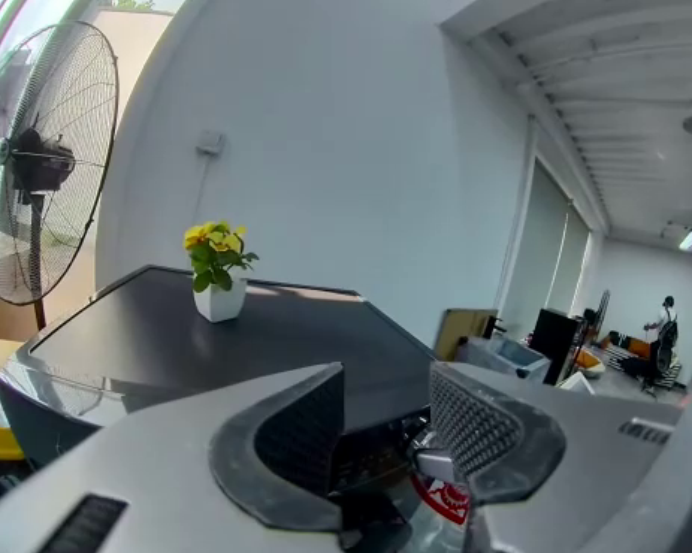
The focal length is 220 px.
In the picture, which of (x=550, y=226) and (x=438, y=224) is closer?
(x=438, y=224)

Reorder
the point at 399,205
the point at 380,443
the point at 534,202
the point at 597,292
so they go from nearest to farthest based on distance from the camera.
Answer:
the point at 380,443 < the point at 399,205 < the point at 534,202 < the point at 597,292

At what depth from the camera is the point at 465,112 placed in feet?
3.283

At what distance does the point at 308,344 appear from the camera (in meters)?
0.353

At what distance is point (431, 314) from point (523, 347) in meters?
0.846

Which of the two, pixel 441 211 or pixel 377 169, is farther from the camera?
pixel 441 211

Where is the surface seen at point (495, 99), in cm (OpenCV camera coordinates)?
(98.4, -122.6, 105.3)

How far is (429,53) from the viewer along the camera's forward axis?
2.690 ft

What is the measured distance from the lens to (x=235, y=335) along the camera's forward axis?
0.330m

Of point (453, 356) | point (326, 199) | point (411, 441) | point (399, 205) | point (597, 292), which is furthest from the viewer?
point (597, 292)

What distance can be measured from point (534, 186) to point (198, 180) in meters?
2.673

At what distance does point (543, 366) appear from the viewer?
3.536 feet

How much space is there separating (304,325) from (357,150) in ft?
2.573

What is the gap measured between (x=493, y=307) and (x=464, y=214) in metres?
0.865

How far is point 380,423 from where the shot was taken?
0.698 ft

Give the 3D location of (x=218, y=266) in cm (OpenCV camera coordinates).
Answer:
(-18.9, -1.2, 32.2)

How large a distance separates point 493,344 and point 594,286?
12.718 feet

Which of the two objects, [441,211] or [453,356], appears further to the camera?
[453,356]

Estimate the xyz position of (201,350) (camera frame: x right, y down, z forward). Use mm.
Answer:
(-189, 96, 272)

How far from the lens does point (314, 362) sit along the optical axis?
31.1cm

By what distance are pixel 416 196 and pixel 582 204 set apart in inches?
131.69

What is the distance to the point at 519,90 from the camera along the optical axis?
1022 mm

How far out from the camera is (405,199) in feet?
3.339
